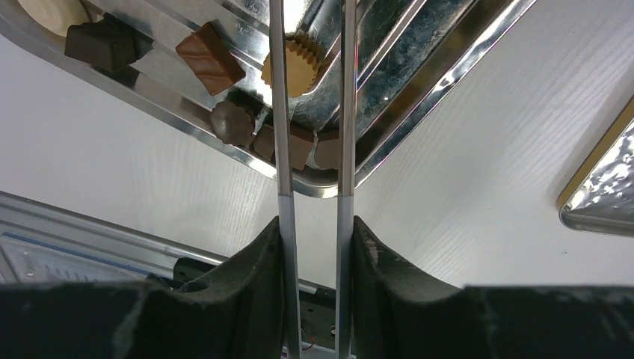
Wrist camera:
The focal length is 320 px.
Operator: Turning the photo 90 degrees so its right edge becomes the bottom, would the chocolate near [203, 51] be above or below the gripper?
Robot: above
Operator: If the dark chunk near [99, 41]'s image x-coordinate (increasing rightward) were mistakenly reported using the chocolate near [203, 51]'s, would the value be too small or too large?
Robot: too large
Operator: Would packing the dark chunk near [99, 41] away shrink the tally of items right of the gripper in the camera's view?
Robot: no
